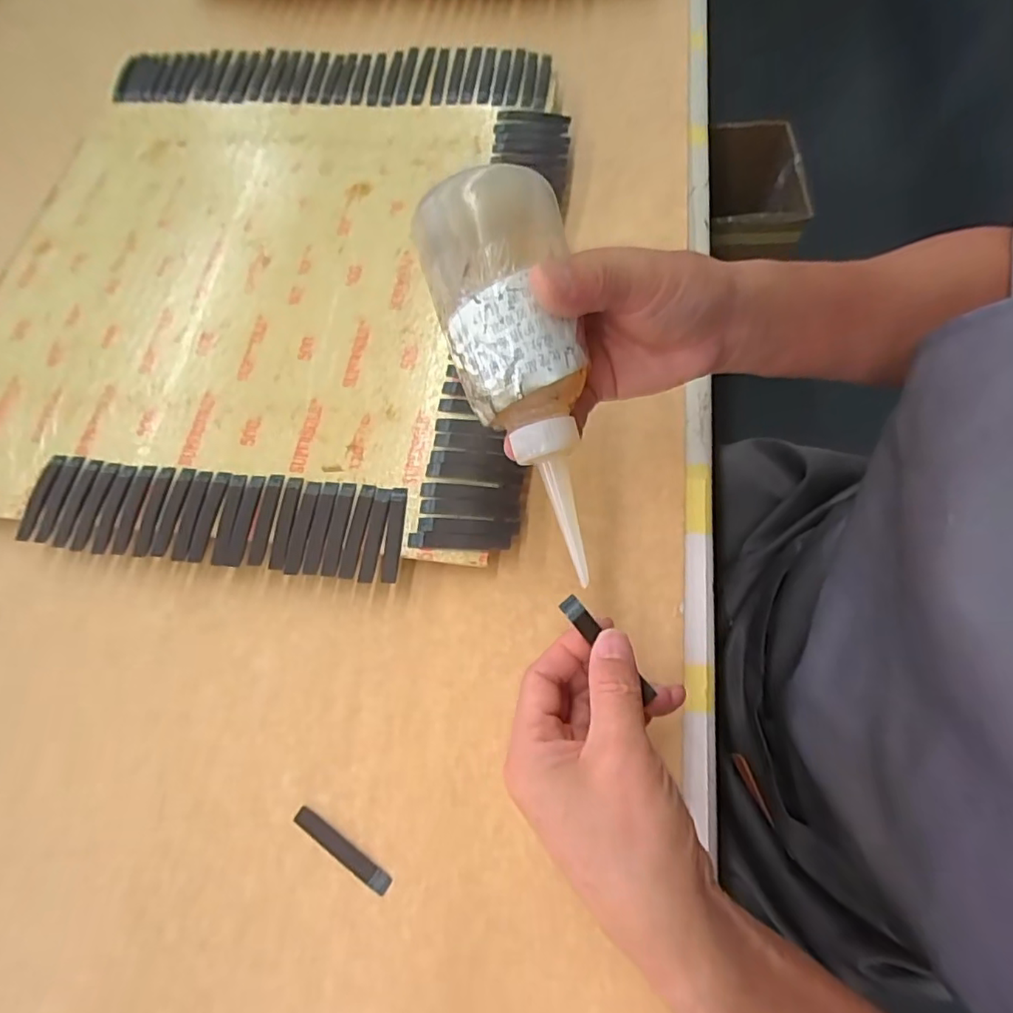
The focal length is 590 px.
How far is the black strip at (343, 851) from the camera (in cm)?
30.5
